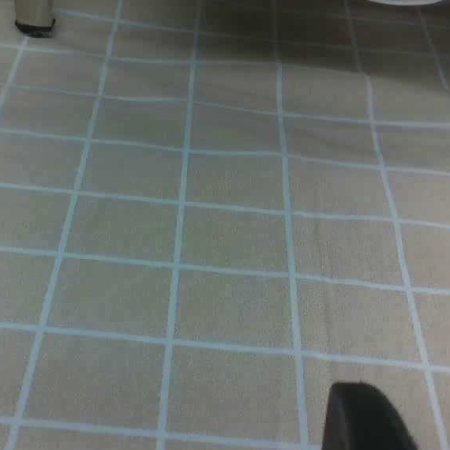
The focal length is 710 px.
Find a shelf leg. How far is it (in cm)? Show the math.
Position in the image: (33, 1)
Endpoints: (13, 4), (53, 1)
Apparent span = √((53 − 13)² + (4 − 1)²) = 40 px
True span ≈ 2.2 cm
Distance from the camera = focal length × true span ÷ apparent span = 710 × 2.2 ÷ 40 = 39.1 cm
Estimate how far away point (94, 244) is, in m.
0.29
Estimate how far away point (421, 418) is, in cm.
23.9
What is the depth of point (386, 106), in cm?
38.6
